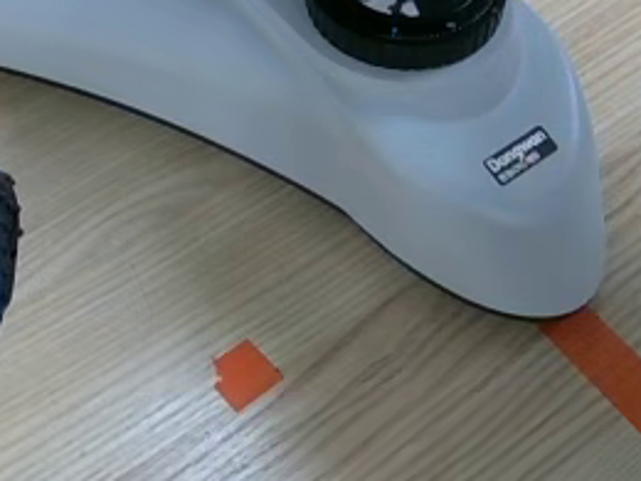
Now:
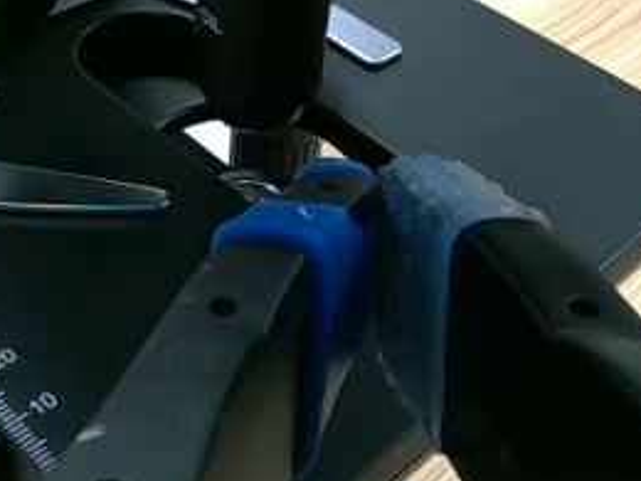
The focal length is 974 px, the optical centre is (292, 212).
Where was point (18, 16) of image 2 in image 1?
out of view
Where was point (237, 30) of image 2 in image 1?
out of view
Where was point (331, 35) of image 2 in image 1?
out of view
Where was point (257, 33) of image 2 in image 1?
out of view
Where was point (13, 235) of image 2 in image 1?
out of view
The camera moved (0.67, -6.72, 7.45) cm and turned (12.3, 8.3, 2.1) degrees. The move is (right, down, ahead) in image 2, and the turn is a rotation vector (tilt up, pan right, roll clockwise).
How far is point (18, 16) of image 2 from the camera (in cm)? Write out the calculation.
In image 1: out of view, so can't triangulate
Depth by eye ~ 17.6 cm
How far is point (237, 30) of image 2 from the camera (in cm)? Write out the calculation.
In image 1: out of view, so can't triangulate
Depth by eye ~ 15.5 cm
